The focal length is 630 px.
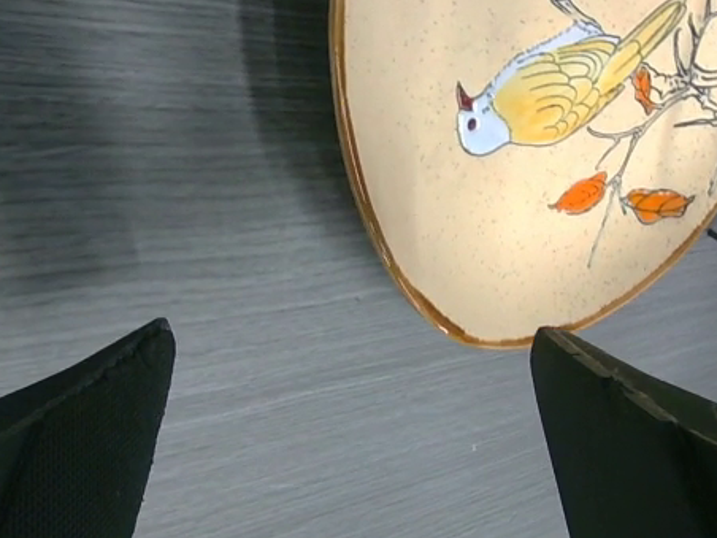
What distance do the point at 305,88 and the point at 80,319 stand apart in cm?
8.6

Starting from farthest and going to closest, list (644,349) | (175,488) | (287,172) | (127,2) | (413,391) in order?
(644,349)
(413,391)
(175,488)
(287,172)
(127,2)

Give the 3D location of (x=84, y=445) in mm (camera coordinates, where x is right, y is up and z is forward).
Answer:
(-44, -28, 101)

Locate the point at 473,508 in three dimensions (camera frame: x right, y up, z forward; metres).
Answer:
(0.055, -0.115, 0.299)

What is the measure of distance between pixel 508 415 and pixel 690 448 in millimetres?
209

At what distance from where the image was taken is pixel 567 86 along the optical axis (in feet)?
0.66

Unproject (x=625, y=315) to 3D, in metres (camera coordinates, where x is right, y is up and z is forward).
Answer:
(0.129, -0.022, 0.297)

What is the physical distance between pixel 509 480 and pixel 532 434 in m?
0.03

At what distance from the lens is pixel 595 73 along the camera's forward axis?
205 mm

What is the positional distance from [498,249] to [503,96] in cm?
5.3

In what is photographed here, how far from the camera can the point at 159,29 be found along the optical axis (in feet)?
0.47

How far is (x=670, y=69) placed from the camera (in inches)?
8.83

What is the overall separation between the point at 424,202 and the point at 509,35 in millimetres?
55

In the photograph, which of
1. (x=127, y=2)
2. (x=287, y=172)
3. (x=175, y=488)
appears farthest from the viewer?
(x=175, y=488)

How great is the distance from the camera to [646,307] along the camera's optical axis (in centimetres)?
30.3

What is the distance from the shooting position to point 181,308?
17.8 cm

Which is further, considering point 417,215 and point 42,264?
point 417,215

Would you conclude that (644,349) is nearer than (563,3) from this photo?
No

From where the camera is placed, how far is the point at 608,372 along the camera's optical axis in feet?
0.36

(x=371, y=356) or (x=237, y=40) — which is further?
(x=371, y=356)

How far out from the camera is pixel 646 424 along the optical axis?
0.09 m

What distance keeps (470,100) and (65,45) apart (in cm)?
10.9

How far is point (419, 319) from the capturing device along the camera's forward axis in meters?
0.23
